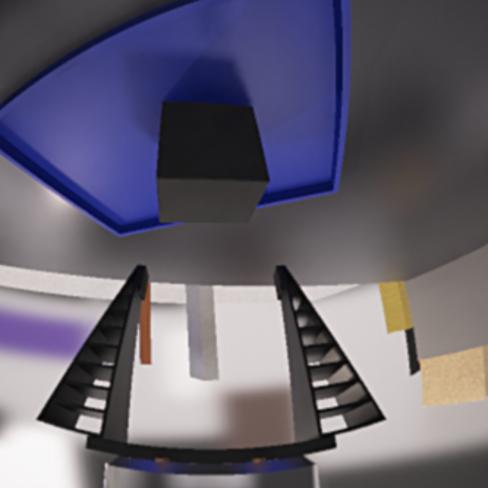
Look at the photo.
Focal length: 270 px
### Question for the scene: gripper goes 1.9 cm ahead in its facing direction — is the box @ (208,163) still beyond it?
Yes

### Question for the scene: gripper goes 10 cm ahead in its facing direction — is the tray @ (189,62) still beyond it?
No

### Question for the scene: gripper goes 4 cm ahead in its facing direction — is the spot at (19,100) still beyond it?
Yes

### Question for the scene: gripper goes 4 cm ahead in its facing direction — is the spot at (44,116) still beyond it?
Yes

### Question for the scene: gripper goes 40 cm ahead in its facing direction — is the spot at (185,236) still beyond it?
No

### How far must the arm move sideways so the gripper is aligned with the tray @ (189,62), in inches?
0.5 in to the left

